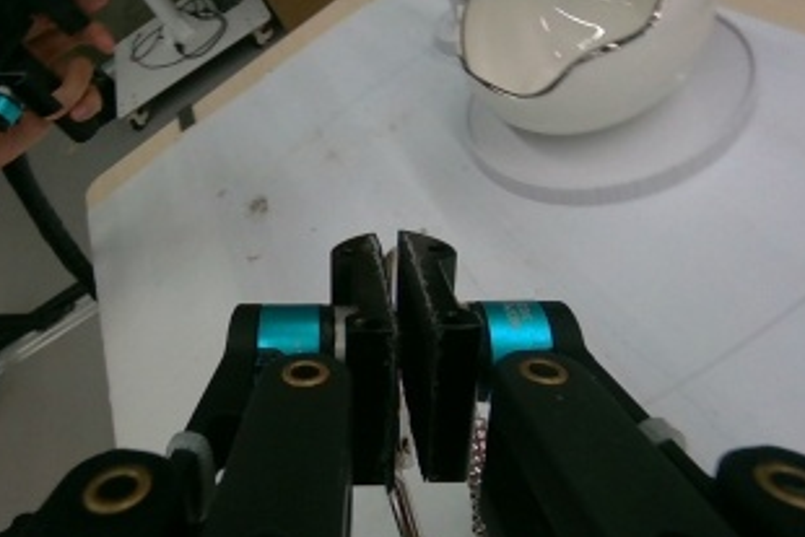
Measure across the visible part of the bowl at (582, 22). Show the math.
Real size: about 12.9 cm
Edge pixels: (460, 42), (705, 42)
Apparent size = 705 - 460 = 245 px
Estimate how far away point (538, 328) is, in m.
0.081
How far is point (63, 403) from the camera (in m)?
1.446
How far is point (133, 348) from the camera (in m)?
0.446
